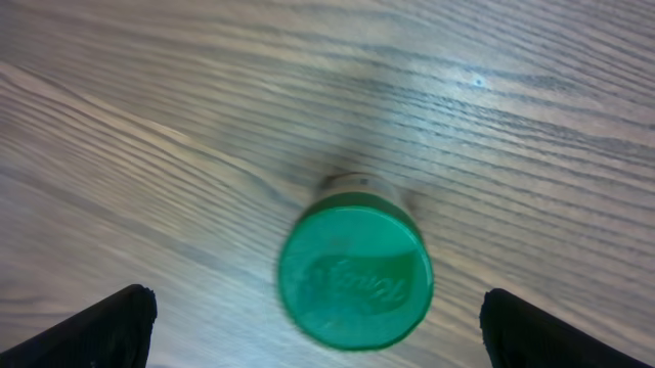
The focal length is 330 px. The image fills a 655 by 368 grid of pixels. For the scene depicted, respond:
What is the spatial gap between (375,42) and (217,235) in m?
0.164

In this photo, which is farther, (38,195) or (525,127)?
(38,195)

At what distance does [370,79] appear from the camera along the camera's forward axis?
201 millimetres

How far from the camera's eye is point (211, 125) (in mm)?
218

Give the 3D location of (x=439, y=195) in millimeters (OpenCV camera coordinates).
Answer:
(72, 8, 209)

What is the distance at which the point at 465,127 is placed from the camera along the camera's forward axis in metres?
0.200

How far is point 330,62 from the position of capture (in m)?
0.203

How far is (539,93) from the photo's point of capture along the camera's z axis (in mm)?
191

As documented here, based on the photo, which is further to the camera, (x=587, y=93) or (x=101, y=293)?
(x=101, y=293)

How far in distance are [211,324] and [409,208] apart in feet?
0.553

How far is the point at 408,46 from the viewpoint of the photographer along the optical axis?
7.70 inches

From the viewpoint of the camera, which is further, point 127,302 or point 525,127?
point 525,127

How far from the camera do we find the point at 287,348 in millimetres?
241

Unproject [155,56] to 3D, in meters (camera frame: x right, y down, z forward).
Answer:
(-0.111, -0.082, 0.215)

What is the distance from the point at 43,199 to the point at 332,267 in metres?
0.241

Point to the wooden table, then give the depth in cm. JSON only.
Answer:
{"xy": [532, 123], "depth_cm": 19.5}

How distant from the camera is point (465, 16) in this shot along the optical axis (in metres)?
0.189

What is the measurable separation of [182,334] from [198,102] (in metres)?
0.173

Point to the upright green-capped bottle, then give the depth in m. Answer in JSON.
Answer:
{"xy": [354, 276], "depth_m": 0.130}
